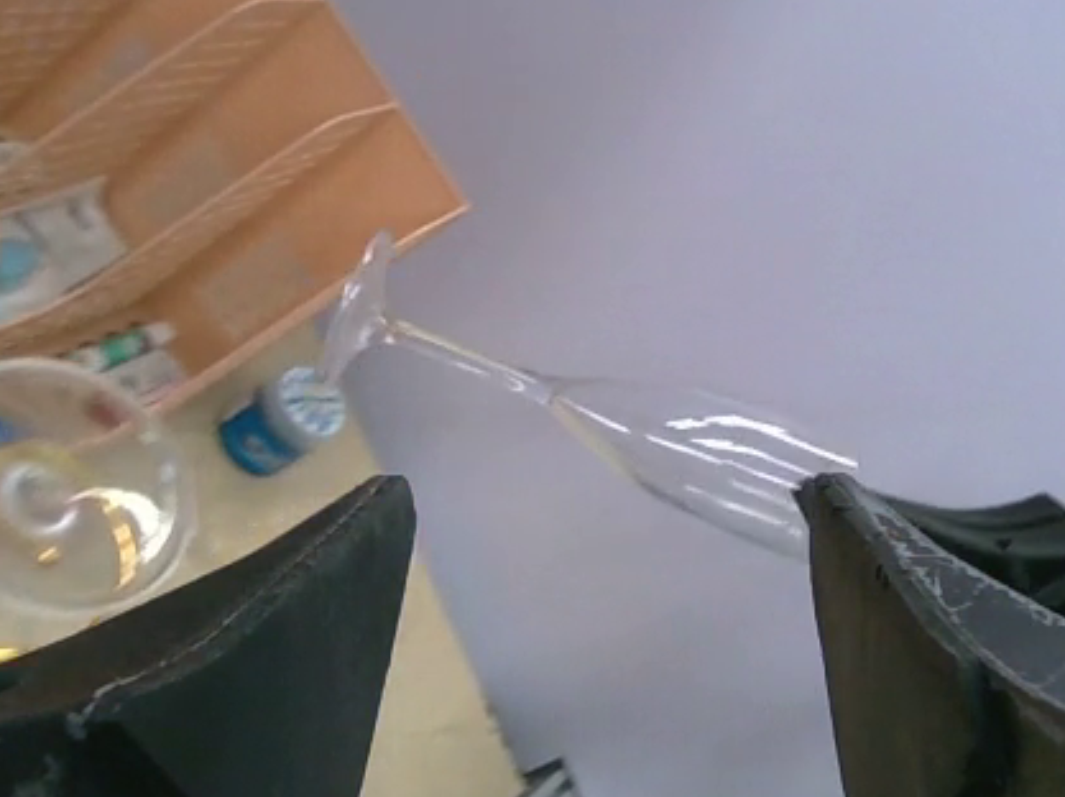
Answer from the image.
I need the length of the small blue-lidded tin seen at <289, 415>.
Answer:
8.9 cm
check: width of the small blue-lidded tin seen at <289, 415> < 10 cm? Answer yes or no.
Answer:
yes
